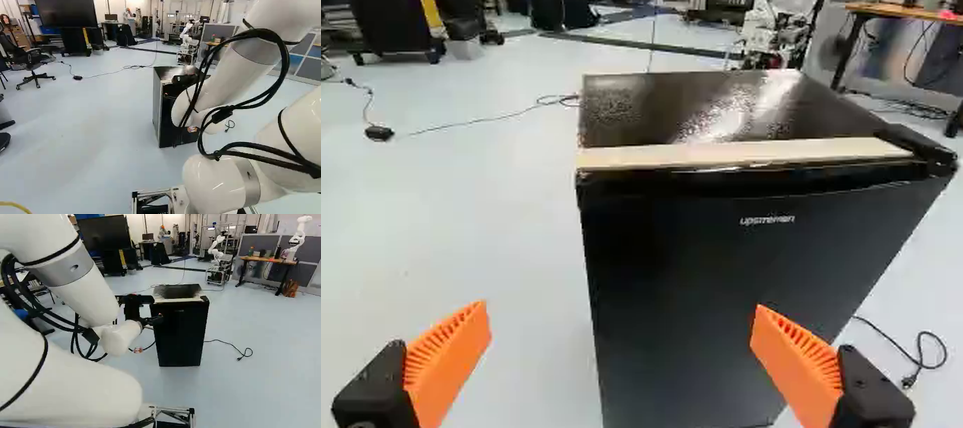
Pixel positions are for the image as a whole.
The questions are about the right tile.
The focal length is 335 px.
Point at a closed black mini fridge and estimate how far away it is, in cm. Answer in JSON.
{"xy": [708, 294], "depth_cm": 51.8}
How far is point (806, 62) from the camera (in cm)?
319.7
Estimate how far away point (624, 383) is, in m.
0.689
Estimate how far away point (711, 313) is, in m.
0.552
